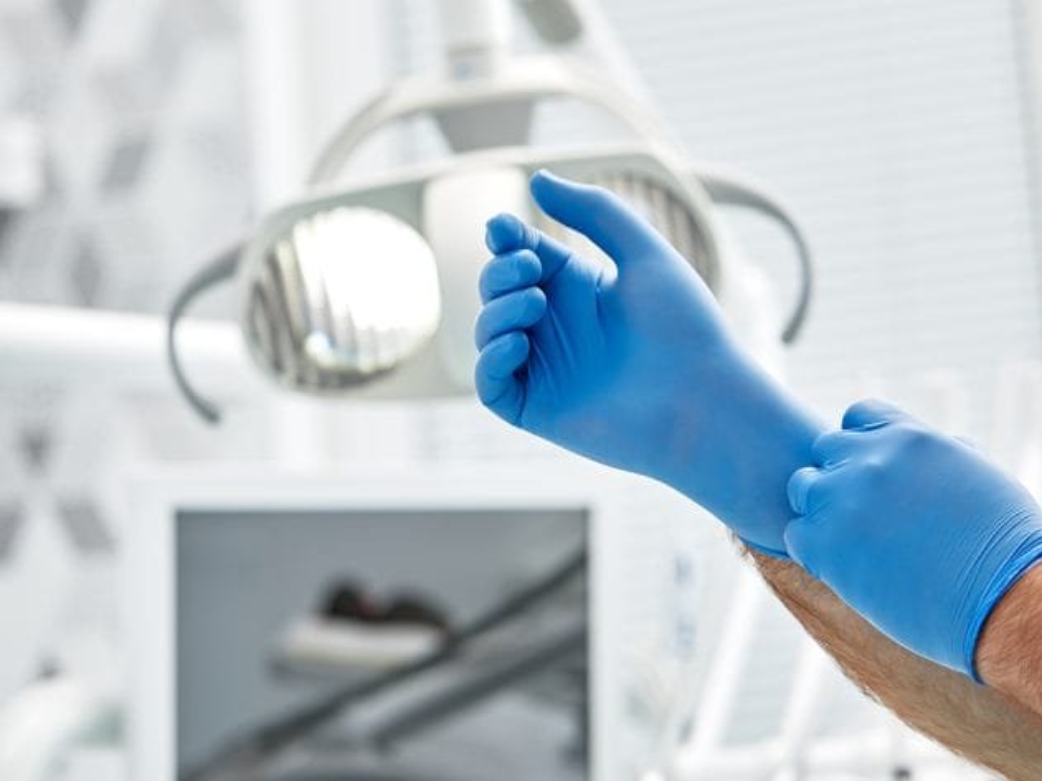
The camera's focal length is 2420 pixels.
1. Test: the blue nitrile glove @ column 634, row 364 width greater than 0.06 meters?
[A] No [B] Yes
B
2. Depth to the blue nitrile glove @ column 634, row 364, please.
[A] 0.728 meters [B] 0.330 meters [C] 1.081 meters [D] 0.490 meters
C
